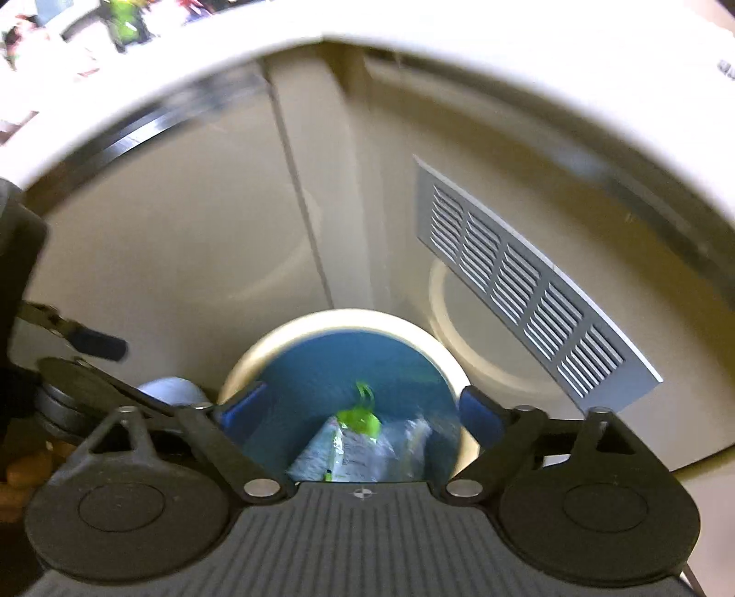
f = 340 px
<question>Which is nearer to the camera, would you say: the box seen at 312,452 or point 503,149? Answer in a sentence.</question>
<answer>The box seen at 312,452 and point 503,149 differ in depth, and the closer of them is point 503,149.</answer>
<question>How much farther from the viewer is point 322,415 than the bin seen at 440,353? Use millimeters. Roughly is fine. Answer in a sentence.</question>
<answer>The difference in camera distance, point 322,415 minus the bin seen at 440,353, is 149 mm.</answer>
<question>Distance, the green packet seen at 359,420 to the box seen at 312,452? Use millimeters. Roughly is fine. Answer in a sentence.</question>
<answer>In the real scene, the green packet seen at 359,420 and the box seen at 312,452 are separated by 86 mm, point to point.</answer>
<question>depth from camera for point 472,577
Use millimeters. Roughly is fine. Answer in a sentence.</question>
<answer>The scene depth at point 472,577 is 35 mm.</answer>
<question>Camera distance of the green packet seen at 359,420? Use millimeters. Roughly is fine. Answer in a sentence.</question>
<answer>The green packet seen at 359,420 has a depth from the camera of 505 mm.</answer>
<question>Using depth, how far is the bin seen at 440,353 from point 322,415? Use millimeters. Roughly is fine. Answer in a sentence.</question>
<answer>In the real scene, the bin seen at 440,353 and point 322,415 are separated by 243 mm, point to point.</answer>
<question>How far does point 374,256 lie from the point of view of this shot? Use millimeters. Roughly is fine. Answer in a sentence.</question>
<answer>Looking through the camera, point 374,256 is about 463 mm away.</answer>
